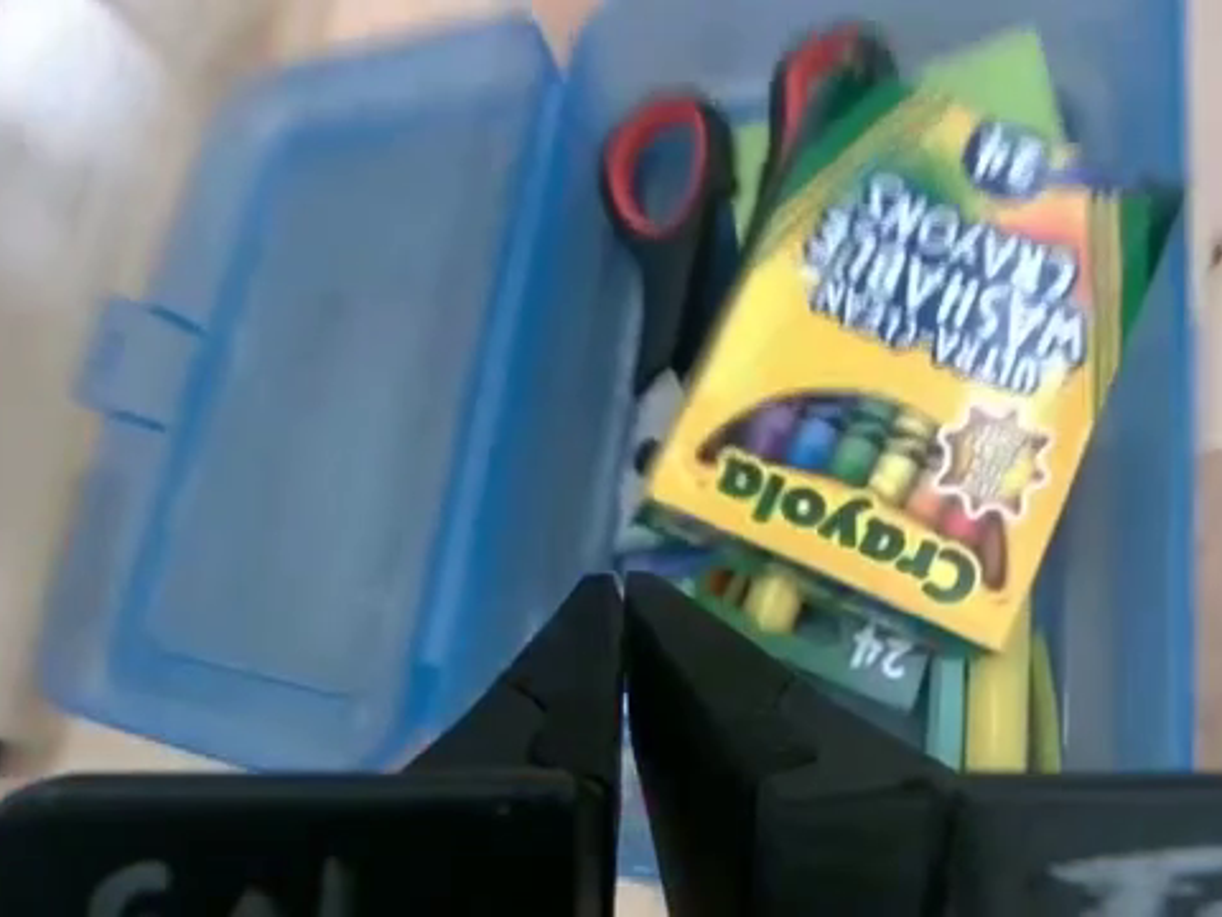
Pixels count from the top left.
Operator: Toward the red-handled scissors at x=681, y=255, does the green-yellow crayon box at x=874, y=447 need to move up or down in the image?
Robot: up
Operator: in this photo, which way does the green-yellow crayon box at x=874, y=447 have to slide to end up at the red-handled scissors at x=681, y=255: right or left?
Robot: left
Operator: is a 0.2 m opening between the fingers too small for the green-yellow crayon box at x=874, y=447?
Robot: no
